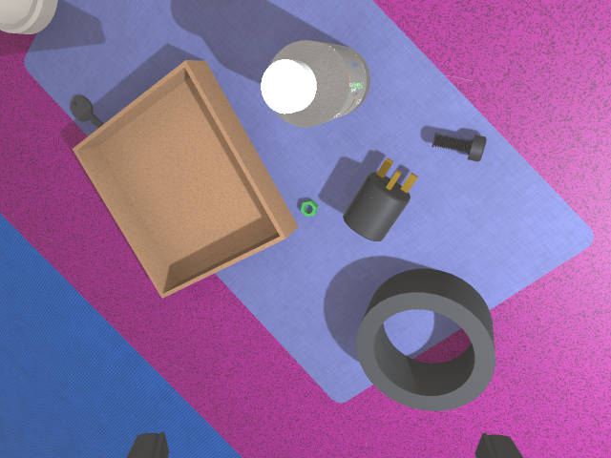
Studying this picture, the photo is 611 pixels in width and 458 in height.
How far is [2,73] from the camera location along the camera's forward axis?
484 mm

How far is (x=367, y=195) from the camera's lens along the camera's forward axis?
0.36 m

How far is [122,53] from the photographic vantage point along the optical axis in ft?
1.43

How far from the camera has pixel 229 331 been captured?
493 millimetres

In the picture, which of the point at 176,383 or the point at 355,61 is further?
the point at 176,383

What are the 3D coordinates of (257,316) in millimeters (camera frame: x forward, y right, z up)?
(476, -48, -87)

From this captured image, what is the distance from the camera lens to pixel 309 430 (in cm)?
49.9

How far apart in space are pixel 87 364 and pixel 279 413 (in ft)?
4.38

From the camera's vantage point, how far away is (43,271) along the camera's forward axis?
1535 millimetres

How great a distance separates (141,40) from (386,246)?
0.929 feet

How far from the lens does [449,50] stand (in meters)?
0.35

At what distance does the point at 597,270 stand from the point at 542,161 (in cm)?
9.2

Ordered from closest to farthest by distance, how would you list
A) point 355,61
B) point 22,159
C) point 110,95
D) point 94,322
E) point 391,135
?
point 355,61, point 391,135, point 110,95, point 22,159, point 94,322

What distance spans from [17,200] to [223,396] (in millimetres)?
320

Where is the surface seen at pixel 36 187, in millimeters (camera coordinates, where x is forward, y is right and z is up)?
(516, -296, 46)

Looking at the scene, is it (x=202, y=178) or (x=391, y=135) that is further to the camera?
(x=202, y=178)

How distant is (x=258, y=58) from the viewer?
0.40 meters
